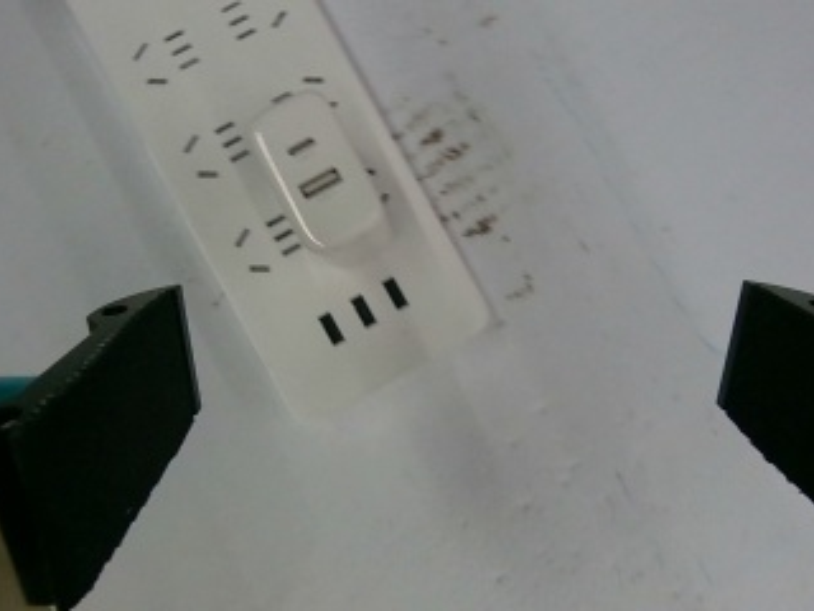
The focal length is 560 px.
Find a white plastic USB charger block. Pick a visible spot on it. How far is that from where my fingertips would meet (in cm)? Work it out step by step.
Where the fingertips would meet: at (444, 337), depth ≈ 11.2 cm
White plastic USB charger block: at (296, 189), depth ≈ 20.9 cm
Ahead = object depth − fingertip depth = 20.9 − 11.2 = 9.7 cm
Right of the fingertips ≈ -4.8 cm
Down from the fingertips ≈ -5.0 cm
Total distance = √(ahead² + right² + down²) = √(9.7² + (-4.8)² + (-5.0)²) = 11.9 cm
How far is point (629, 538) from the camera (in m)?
0.240
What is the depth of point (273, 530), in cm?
23.3
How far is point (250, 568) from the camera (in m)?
0.232
